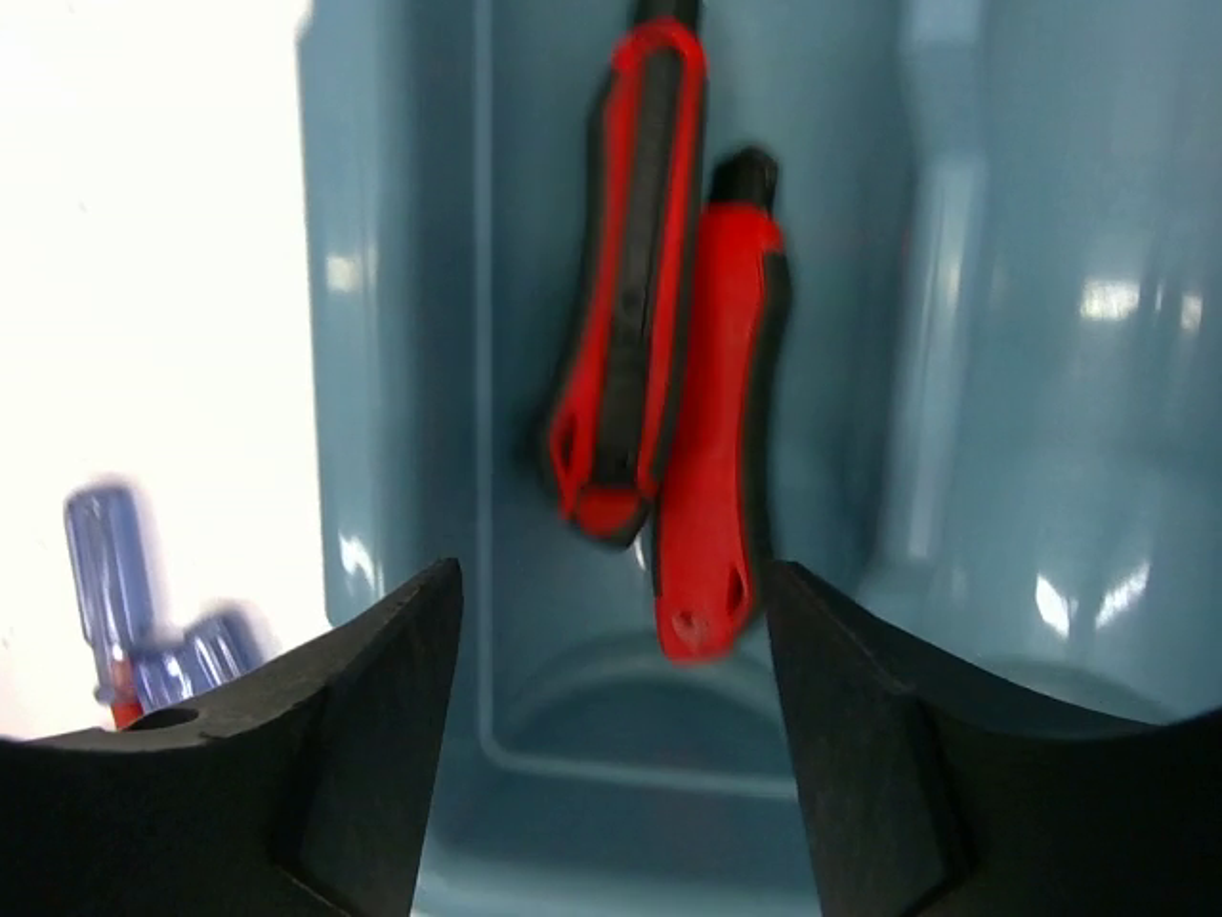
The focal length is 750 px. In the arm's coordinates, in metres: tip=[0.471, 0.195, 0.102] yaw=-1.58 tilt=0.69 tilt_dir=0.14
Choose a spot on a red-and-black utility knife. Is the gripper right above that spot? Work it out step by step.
Red-and-black utility knife: at (613, 415)
Going straight down, the gripper lands at: (642, 505)
Offset right in the picture ≈ -0.007 m
Offset up in the picture ≈ 0.027 m
Picture right, in the arm's axes = (cos(yaw), sin(yaw)) = (cos(-1.58), sin(-1.58)) = (-0.009, -1.000)
Picture up, in the arm's axes = (-sin(yaw), cos(yaw)) = (1.000, -0.009)
Move = offset right × picture right + offset up × picture up = -0.007 × (-0.009, -1.000) + 0.027 × (1.000, -0.009) = (0.027, 0.007) m
New position = tip + move = (0.471, 0.195) + (0.027, 0.007) = (0.498, 0.202) m
Length of the move = √(0.027² + 0.007²) = 0.028 m
Lined up (within 0.02 m)? 0.028 ≥ 0.02, so no
